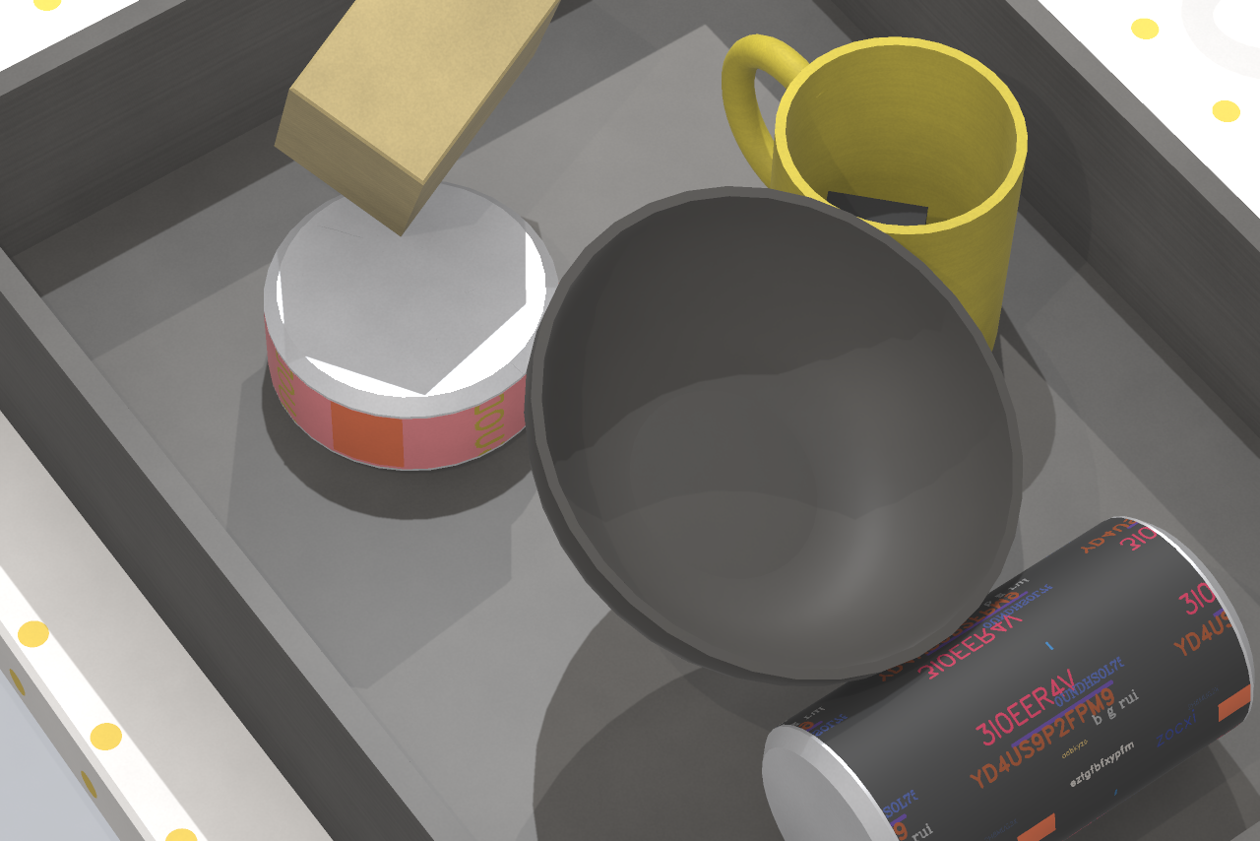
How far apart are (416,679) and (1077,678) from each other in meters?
0.189

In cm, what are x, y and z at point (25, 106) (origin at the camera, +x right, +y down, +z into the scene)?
(-17.3, -9.0, 115.6)

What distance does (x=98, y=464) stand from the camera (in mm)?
1109

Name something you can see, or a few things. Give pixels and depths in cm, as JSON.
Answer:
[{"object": "can", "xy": [408, 328], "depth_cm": 114.8}]

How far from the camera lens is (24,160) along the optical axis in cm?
117.3

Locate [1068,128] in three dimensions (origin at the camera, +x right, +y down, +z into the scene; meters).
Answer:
(0.128, -0.085, 1.180)

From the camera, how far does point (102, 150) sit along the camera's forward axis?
1.193 meters

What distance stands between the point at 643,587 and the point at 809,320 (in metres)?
0.095

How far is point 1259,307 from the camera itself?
1139mm

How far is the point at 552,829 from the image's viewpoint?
43.17 inches

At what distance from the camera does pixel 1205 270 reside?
115.4 cm

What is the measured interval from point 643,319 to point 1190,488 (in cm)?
17.8

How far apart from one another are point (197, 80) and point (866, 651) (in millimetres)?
281

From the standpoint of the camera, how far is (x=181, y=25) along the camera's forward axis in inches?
46.23

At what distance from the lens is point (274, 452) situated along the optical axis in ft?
3.822

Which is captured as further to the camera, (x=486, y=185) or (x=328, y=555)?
(x=486, y=185)

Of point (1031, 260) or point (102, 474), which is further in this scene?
point (1031, 260)

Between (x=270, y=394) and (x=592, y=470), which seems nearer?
(x=592, y=470)
